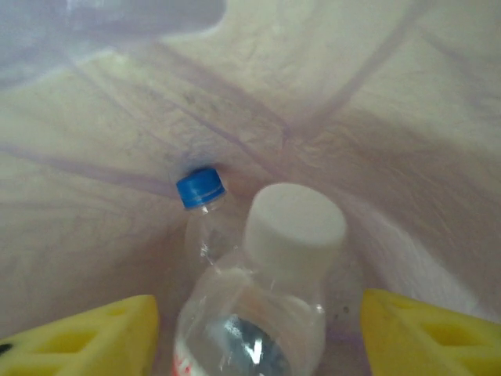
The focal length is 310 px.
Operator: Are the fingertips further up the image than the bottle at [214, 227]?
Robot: No.
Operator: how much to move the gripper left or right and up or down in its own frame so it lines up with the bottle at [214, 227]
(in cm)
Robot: 2.9 centimeters to the left, then 4.4 centimeters down.
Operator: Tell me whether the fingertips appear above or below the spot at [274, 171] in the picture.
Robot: Below.
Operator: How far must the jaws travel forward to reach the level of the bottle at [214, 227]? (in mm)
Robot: 117 millimeters.
